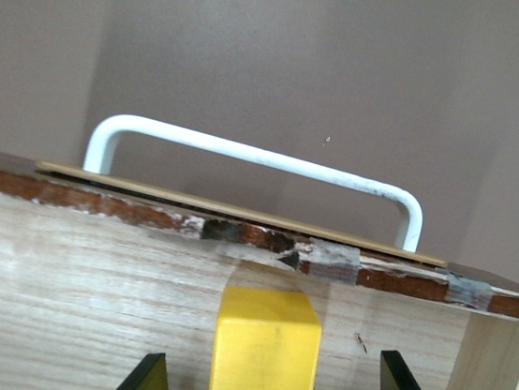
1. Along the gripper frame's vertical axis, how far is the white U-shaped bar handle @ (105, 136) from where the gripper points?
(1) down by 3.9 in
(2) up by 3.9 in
2
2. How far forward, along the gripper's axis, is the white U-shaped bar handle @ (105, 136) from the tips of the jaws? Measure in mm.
10 mm.
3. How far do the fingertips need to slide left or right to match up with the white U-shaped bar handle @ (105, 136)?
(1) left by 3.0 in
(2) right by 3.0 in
1
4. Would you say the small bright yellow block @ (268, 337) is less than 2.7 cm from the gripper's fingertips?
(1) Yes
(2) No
1
